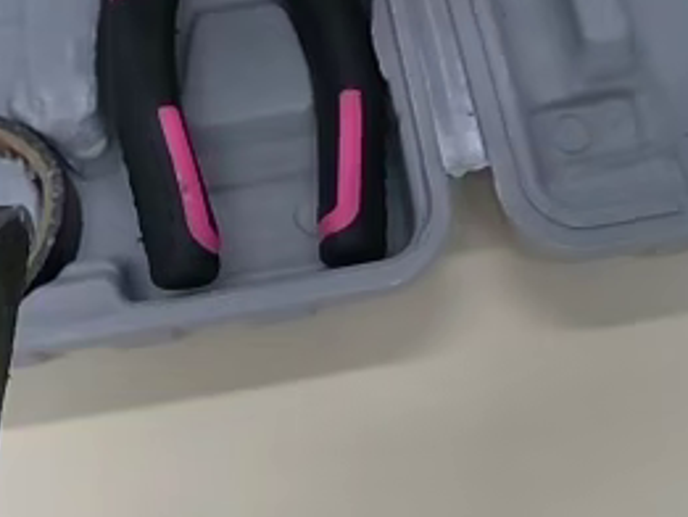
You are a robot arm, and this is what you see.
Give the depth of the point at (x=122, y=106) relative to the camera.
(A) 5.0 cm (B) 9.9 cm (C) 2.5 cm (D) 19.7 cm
D
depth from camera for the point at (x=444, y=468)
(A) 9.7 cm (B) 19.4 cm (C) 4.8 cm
B
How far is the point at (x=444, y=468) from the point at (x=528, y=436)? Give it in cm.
1.6 cm.
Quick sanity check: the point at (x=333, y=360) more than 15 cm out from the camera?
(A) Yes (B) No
A
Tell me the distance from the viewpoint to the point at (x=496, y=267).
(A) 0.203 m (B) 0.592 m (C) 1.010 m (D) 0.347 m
A
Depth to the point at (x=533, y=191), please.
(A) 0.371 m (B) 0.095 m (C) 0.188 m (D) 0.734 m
C
